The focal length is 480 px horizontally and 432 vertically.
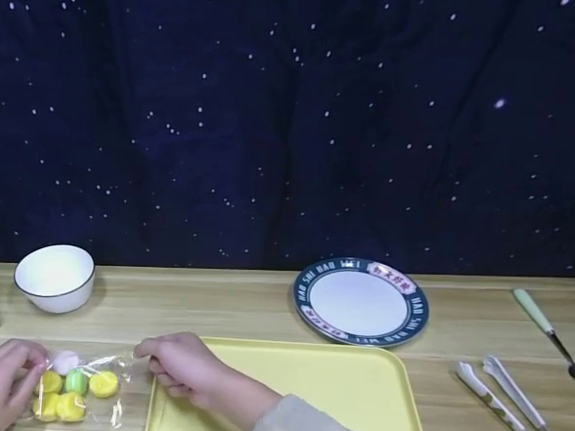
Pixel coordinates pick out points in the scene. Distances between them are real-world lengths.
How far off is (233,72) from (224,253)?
30.2 centimetres

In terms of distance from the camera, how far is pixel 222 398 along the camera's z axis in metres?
0.472

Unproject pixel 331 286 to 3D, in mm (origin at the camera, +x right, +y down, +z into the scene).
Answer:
(62, 115, 729)

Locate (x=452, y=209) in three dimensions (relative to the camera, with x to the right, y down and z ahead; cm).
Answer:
(21.0, -0.5, 71.2)

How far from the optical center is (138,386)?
0.542 meters

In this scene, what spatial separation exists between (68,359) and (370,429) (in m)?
0.367

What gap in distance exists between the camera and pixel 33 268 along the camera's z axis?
616 millimetres

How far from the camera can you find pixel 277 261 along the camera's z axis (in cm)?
76.8

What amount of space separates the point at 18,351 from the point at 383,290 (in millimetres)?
506

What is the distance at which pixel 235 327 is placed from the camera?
0.645 m

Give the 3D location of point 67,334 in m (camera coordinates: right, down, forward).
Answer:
(-0.295, 0.178, 0.596)

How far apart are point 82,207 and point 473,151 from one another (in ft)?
1.630

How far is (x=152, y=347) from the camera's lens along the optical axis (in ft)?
1.623

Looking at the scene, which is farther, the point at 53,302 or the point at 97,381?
the point at 53,302

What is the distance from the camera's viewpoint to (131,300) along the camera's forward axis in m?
0.671

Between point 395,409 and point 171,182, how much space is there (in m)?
0.402

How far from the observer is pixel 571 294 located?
786 mm

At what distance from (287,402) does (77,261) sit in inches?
14.84

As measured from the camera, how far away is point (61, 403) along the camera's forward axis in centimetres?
48.8
